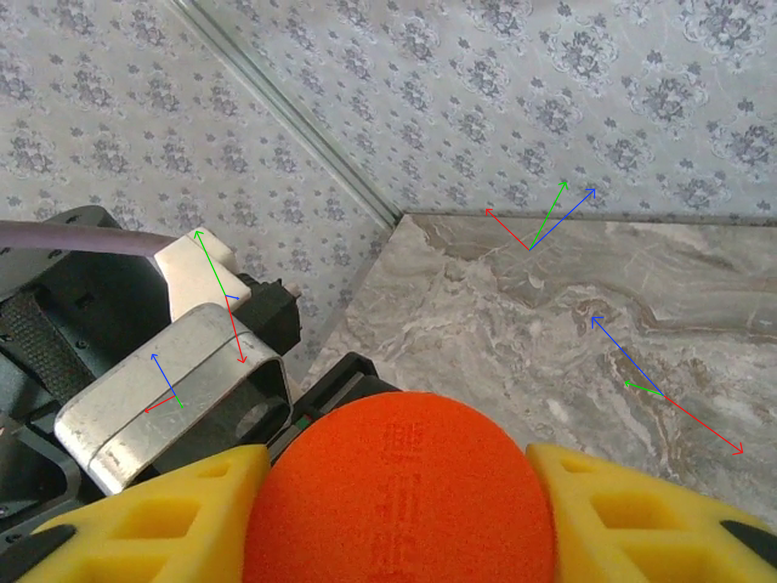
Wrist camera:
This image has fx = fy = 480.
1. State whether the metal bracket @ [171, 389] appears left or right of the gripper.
left
